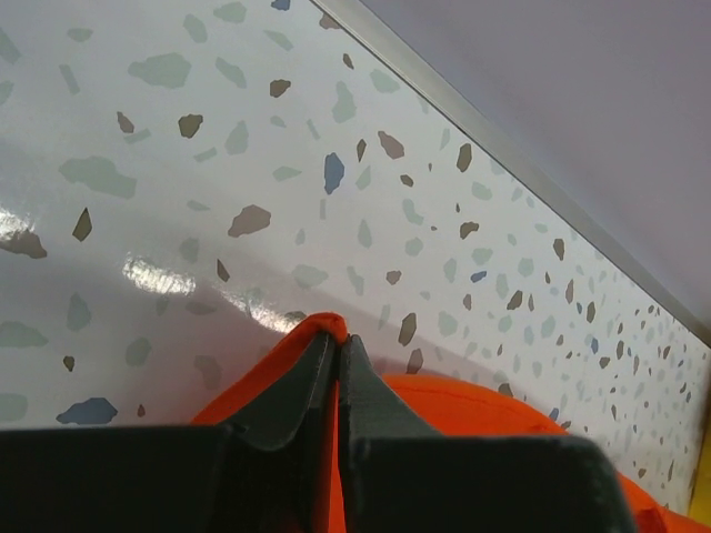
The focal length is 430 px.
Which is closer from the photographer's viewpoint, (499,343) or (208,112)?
(208,112)

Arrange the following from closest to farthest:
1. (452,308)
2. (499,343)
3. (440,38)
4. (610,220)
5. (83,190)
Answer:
(83,190)
(440,38)
(452,308)
(499,343)
(610,220)

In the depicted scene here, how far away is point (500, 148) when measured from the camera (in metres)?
0.305

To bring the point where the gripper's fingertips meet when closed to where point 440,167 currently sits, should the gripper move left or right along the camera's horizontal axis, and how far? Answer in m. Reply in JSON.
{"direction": "right", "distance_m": 0.057}

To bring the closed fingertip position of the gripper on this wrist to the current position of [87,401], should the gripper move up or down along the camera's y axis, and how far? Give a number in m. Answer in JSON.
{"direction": "down", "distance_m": 0.028}

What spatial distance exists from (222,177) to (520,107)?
191 millimetres

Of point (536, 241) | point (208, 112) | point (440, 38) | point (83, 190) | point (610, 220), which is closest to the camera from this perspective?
point (83, 190)

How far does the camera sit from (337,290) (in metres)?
0.234

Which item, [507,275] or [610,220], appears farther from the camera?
[610,220]

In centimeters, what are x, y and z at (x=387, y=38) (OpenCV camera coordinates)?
(1.4, -13.4, 24.8)

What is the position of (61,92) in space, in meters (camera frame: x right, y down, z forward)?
(-0.114, -0.067, 0.162)

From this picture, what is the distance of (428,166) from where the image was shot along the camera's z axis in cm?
26.8

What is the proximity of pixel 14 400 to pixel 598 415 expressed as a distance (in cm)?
43.3

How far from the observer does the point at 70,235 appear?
0.165m

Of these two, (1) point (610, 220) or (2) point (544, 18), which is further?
(1) point (610, 220)

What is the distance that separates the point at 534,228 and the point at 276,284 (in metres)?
0.215

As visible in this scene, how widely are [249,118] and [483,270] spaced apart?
0.183 meters

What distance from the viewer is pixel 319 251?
0.227 m

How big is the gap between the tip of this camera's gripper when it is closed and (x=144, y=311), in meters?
0.090

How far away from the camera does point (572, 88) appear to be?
24.3 centimetres

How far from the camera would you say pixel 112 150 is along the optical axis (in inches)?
6.78

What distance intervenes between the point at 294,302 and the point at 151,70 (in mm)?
121

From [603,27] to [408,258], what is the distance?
0.150m

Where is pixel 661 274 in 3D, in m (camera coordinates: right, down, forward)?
(0.305, 0.005, 0.437)

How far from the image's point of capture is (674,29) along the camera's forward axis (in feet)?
0.624

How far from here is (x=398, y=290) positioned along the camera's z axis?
25.8 centimetres

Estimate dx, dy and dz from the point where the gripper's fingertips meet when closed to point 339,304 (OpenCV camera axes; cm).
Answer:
(-0.4, -0.6, 8.7)
